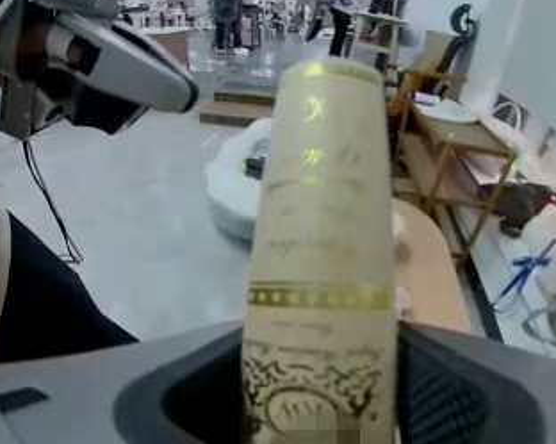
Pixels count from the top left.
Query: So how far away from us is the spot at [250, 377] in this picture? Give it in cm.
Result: 8.1
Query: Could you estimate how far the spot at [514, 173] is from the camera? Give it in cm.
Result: 89.9
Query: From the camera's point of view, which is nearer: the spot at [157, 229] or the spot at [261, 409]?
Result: spot at [261, 409]
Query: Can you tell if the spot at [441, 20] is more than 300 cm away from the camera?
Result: no
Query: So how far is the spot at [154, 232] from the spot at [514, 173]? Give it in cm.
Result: 175.9
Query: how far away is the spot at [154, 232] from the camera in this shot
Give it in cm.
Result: 137.2
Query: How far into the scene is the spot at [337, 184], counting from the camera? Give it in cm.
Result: 9.0
